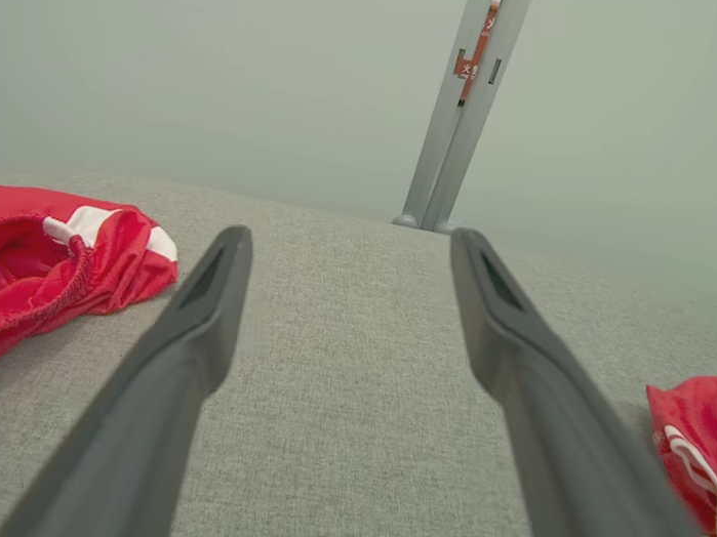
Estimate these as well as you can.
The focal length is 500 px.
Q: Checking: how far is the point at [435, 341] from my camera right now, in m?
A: 0.328 m
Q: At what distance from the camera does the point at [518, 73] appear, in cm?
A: 67.7 cm
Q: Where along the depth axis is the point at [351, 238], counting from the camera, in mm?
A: 425 mm
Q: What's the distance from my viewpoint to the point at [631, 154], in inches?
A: 29.2 in
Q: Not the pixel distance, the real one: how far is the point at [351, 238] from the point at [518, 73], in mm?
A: 418 mm
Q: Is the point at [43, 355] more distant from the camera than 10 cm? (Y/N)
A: Y
